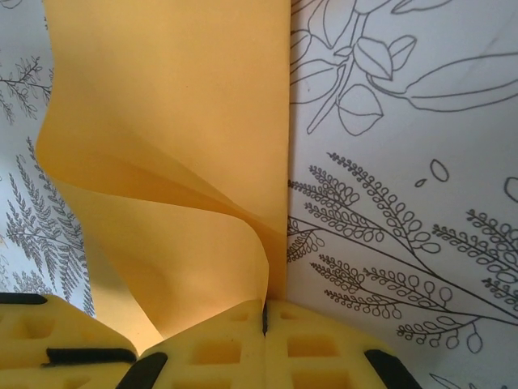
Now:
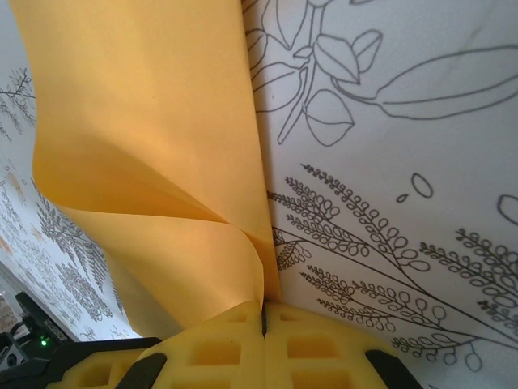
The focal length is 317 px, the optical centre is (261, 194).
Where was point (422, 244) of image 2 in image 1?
[435, 226]
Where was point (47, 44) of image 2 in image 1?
[73, 33]
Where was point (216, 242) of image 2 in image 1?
[224, 235]
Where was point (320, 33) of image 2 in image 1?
[361, 36]
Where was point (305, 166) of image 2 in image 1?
[331, 155]
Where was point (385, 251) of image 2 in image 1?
[399, 235]
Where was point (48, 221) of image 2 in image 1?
[19, 222]
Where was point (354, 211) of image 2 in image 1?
[373, 197]
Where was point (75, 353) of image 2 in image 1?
moved
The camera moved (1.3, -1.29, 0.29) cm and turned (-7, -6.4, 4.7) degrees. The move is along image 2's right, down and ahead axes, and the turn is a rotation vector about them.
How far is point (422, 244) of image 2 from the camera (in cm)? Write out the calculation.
Match in image 1: (435, 226)
Lens distortion: small
Without the rotation = (435, 226) rotated by (7, 6.4, -4.7) degrees = (484, 171)
Parallax in y = 171 − 244 = -73 px
Pixels from centre = 171 − 194 = -23 px
Depth = (focal length × move down − pixels from centre × move ahead) / parallax = (317 × (-1.29) − (-23) × 0.29) / (-73) = (-408.93 − (-6.67)) / (-73) = -402.26 / (-73) = 5.5 cm
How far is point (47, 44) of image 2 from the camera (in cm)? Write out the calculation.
Match in image 1: (73, 33)
Lens distortion: small
Without the rotation = (73, 33) rotated by (7, 6.4, -4.7) degrees = (93, 8)
Parallax in x = 93 − 47 = 46 px
Pixels from centre = 93 − 261 = -168 px
Depth = (focal length × move right − pixels from centre × move ahead) / parallax = (317 × 1.3 − (-168) × 0.29) / 46 = (412.1 − (-48.72)) / 46 = 460.82 / 46 = 10.0 cm
